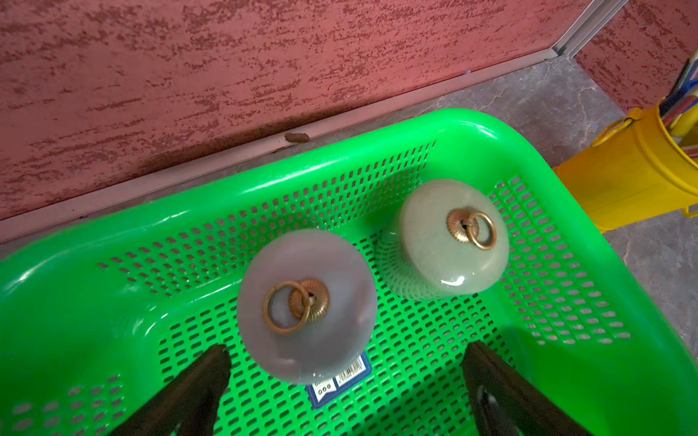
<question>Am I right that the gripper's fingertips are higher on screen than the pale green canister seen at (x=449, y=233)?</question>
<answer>No.</answer>
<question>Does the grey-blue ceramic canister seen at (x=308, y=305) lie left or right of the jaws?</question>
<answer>Left.</answer>
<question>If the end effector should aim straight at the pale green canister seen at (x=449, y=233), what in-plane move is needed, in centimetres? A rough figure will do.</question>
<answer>You'd go 7 cm right and 1 cm up.</answer>
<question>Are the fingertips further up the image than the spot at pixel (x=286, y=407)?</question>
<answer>Yes.</answer>
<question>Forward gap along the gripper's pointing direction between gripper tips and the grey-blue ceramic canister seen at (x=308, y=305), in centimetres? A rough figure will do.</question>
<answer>Around 3 cm to go.</answer>
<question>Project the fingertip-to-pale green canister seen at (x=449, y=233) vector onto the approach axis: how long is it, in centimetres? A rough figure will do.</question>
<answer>Close to 8 cm.</answer>
